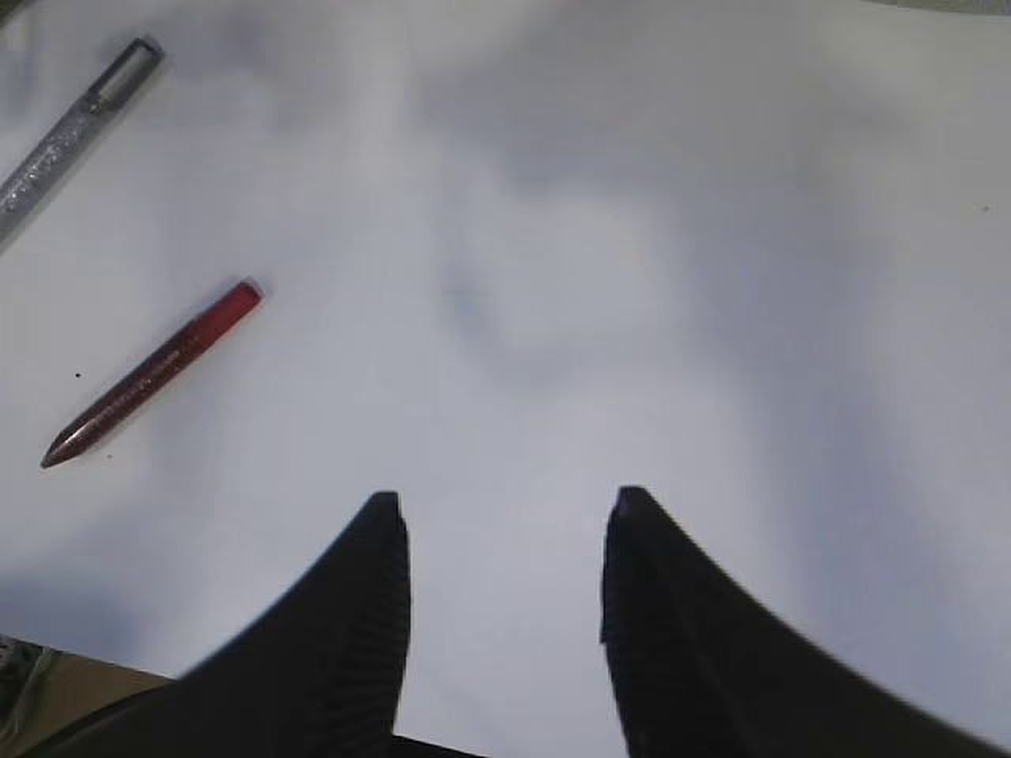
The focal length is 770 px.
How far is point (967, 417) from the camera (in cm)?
31.8
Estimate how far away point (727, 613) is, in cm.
8.3
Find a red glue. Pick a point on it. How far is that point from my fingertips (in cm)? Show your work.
Where the fingertips would meet: at (501, 512), depth: about 12.1 cm
Red glue: at (150, 378), depth: about 35.2 cm
Forward = object depth - fingertip depth = 35.2 - 12.1 = 23.1 cm
Right of the fingertips: about -16.1 cm
Down from the fingertips: about -1.3 cm
Distance = sqrt(forward^2 + right^2 + down^2) = sqrt(23.1^2 + (-16.1)^2 + (-1.3)^2) = 28.2 cm
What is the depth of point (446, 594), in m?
0.357
